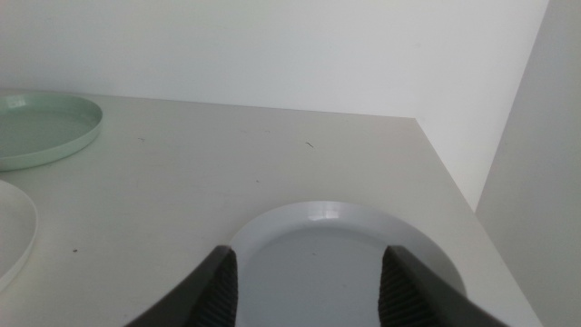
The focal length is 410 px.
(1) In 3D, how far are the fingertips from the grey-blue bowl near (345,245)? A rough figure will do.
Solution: 26 cm.
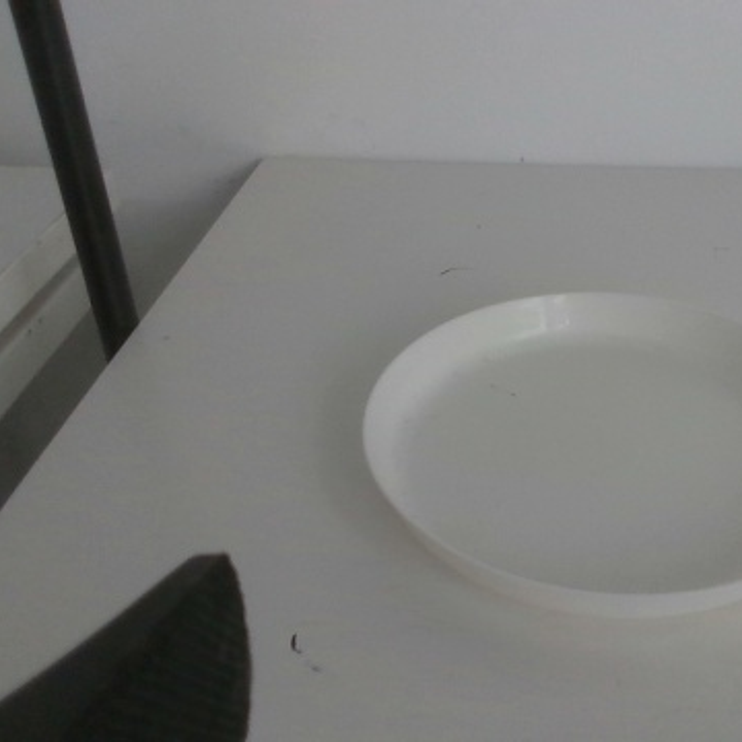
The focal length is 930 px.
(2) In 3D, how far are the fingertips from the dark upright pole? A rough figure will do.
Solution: 39 cm.
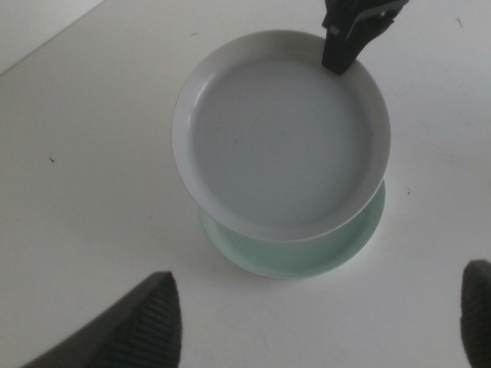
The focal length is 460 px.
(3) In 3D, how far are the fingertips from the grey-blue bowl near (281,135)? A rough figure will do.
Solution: 29 cm.
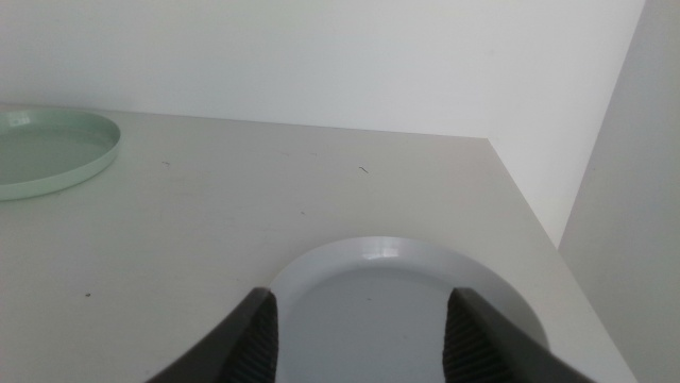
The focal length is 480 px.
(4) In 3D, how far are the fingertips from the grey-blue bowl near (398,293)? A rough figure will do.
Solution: 25 cm.
